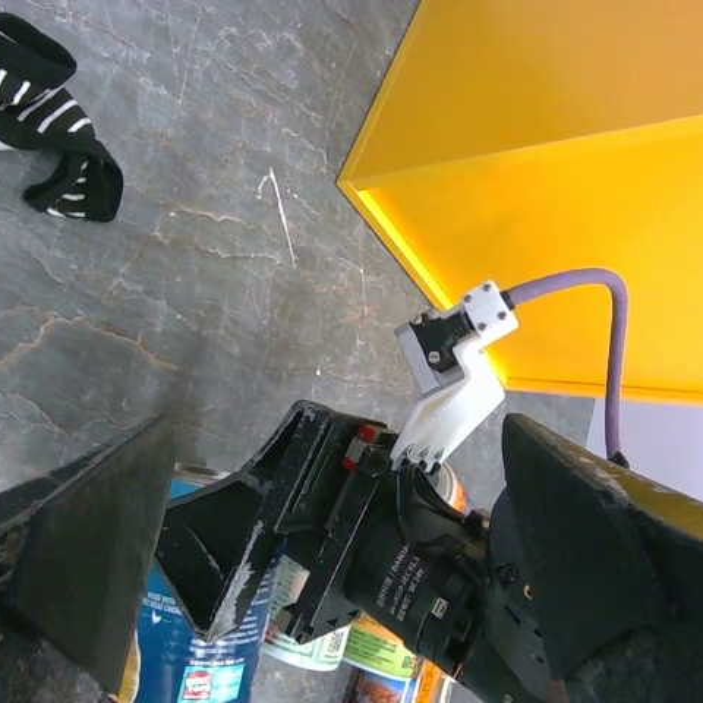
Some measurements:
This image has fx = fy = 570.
Which answer, right or left, is the true side of the gripper where the can located at 175,667 sits in the camera view?
left
Which way should the can located at 175,667 slide to get closer to the centre of the photo, right or left?
right
